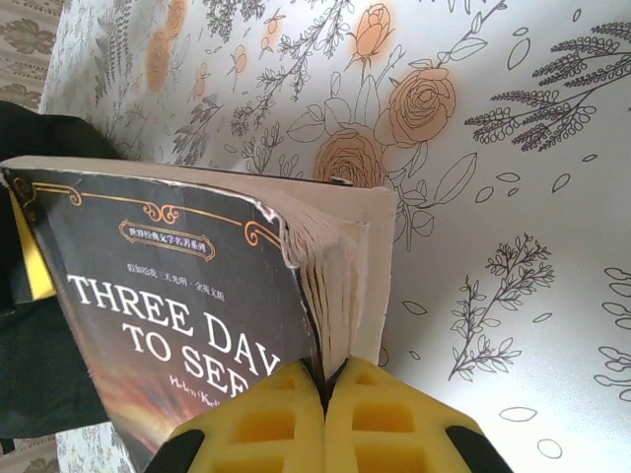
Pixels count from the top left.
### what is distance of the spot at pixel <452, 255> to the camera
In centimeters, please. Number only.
13.0

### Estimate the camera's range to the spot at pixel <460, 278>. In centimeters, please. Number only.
12.8

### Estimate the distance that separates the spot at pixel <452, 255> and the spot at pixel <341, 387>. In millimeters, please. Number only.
71

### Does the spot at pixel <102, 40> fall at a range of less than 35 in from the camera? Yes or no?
yes

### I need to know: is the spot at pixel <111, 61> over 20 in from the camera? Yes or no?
no

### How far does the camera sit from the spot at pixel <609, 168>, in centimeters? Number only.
9.8

